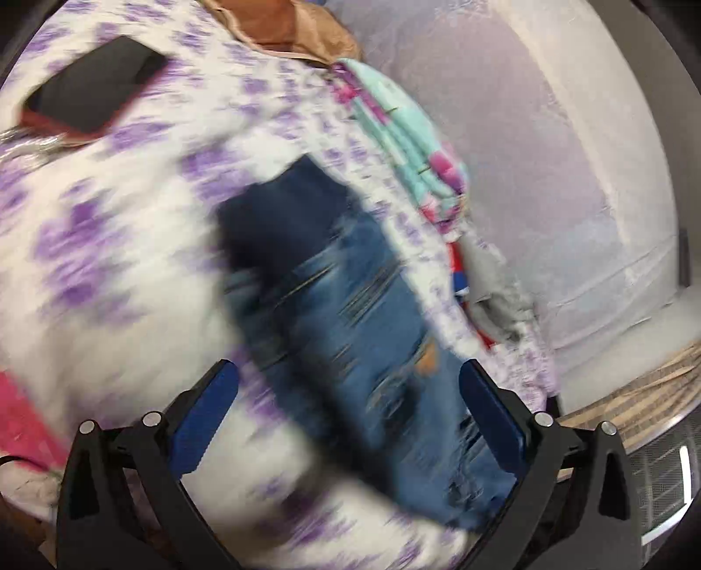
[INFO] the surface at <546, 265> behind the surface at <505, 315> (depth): 297 mm.
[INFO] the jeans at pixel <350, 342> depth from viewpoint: 119 mm.
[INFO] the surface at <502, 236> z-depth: 861 mm.
